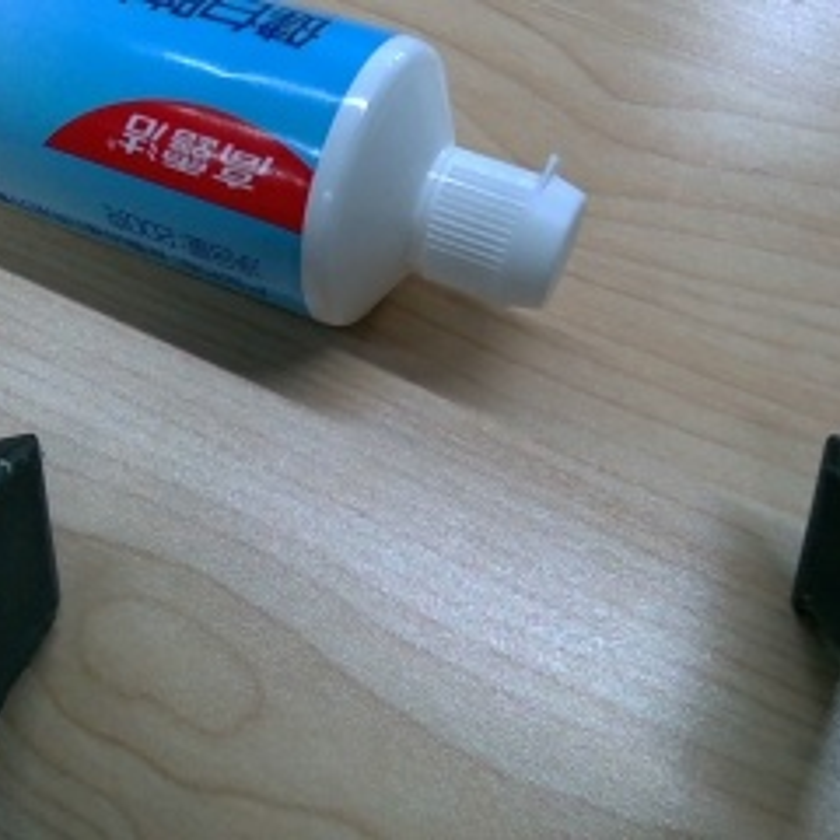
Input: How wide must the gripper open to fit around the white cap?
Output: Edge to edge, the white cap spans 1.8 centimetres.
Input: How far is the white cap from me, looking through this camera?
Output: The white cap appears at a camera distance of 9.1 centimetres.
